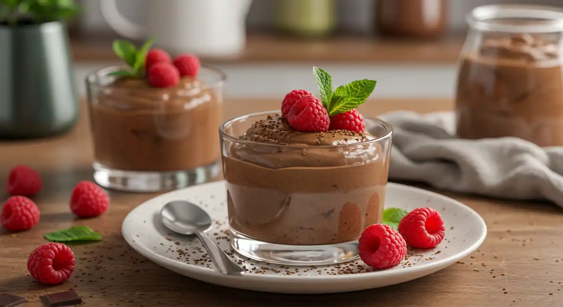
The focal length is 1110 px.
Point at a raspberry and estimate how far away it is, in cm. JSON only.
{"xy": [381, 246], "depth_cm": 51.5}
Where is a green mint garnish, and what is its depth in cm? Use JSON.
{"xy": [342, 93], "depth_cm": 55.7}
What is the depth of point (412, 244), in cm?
55.3
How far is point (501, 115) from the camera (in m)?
0.710
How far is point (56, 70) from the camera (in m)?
0.770
